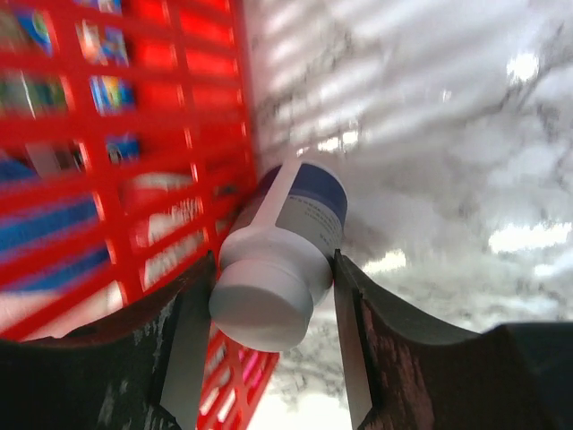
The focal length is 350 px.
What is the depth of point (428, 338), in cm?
6.4
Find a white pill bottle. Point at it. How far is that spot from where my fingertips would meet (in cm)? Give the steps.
Where the fingertips would meet: pixel (274, 263), depth ≈ 14.9 cm
White pill bottle: pixel (291, 237), depth ≈ 13.4 cm
Forward = object depth − fingertip depth = 13.4 − 14.9 = -1.5 cm
Right of the fingertips ≈ 0.7 cm
Down from the fingertips ≈ -1.2 cm
Total distance = √(forward² + right² + down²) = √((-1.5)² + 0.7² + (-1.2)²) = 2.0 cm
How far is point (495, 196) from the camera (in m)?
0.164
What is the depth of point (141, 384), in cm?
7.3
